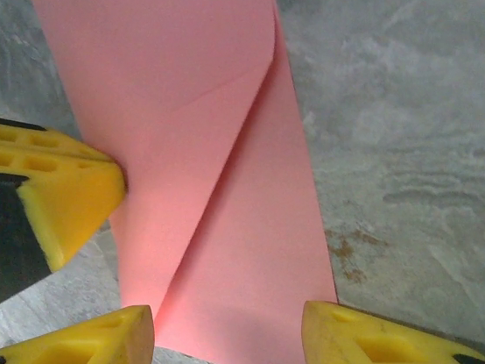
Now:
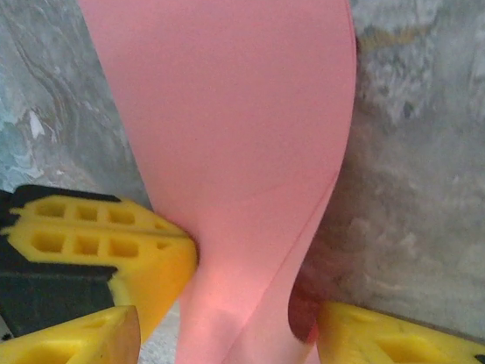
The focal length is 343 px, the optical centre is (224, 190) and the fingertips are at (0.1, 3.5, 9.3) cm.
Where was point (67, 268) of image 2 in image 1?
out of view
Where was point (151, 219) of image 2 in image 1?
[77, 146]
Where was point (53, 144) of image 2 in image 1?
out of view
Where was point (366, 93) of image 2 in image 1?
out of view
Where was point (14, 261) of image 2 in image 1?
out of view
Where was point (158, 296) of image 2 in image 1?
[79, 212]
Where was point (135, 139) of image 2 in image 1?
[63, 68]
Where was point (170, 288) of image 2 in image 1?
[93, 207]
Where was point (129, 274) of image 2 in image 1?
[41, 184]
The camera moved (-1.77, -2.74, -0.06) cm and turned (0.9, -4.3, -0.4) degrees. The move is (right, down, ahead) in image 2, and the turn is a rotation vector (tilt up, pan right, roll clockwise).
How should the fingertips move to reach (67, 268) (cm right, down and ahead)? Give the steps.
In image 1: out of view, so can't triangulate
Depth ≈ 10.1 cm
Right of the camera = (x − centre x) × depth / focal length = (67 − 224) × 10.1 / 343 = -4.6 cm
Down from the camera = (y − centre y) × depth / focal length = (268 − 190) × 10.1 / 343 = 2.3 cm
From the fingertips = (right, down, depth) − fingertips = (-4.6, 2.3, 10.1) − (0.1, 3.5, 9.3) = (-4.7, -1.2, 0.8) cm
If I closed now, would that point be between the fingertips? maybe
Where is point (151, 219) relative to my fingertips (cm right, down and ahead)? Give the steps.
In image 1: (77, 146)
Lens distortion: small
Without the rotation = (77, 146) rotated by (-0.9, 4.3, 0.4) degrees = (107, 152)
Disparity in y = 152 − 219 = -67 px
Pixels from centre = 152 − 190 = -38 px
Depth = (focal length × move down − pixels from centre × move ahead) / disparity = (343 × (-2.74) − (-38) × (-0.06)) / (-67) = (-939.82 − 2.28) / (-67) = -942.1 / (-67) = 14.1 cm
Right of the camera = (x − centre x) × depth / focal length = (151 − 224) × 14.1 / 343 = -3.0 cm
Down from the camera = (y − centre y) × depth / focal length = (219 − 190) × 14.1 / 343 = 1.2 cm
From the fingertips = (right, down, depth) − fingertips = (-3.0, 1.2, 14.1) − (0.1, 3.5, 9.3) = (-3.1, -2.3, 4.8) cm
If I closed now, would that point be between the fingertips? no
